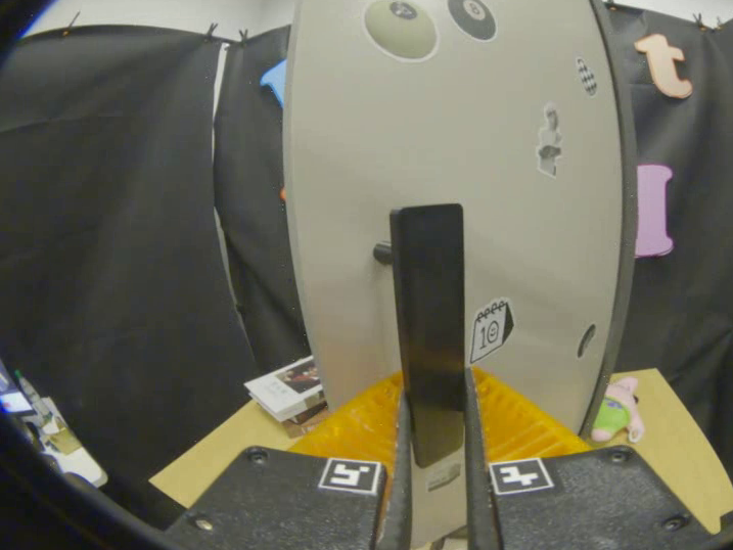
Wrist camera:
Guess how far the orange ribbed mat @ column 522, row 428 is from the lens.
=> Looks like 3.8 inches.
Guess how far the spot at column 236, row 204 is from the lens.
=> Looks like 37.2 inches.
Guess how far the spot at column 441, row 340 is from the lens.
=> Looks like 5.2 inches.
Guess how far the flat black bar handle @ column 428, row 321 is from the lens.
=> Looks like 5.1 inches.
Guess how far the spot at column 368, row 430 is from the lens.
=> Looks like 4.3 inches.
